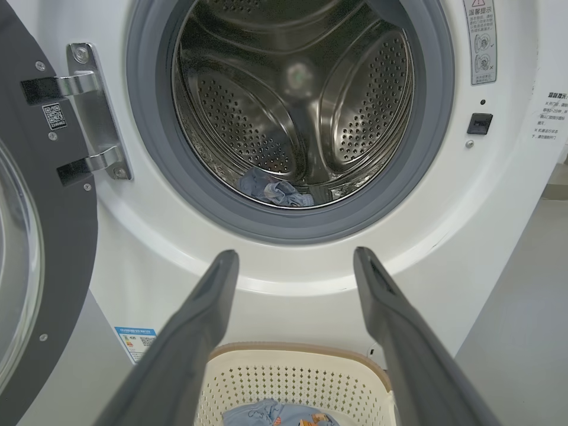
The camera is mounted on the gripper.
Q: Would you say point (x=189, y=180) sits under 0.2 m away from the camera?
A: No.
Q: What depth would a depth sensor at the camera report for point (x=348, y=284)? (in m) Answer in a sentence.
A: Its depth is about 0.398 m.
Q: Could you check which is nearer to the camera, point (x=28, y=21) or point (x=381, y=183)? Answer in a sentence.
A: Point (x=28, y=21) is closer to the camera.
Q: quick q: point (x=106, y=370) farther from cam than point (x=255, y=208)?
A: Yes.
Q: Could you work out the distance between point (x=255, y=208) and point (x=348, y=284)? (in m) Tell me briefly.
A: Approximately 0.166 m.
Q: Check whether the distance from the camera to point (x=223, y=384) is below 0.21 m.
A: No.
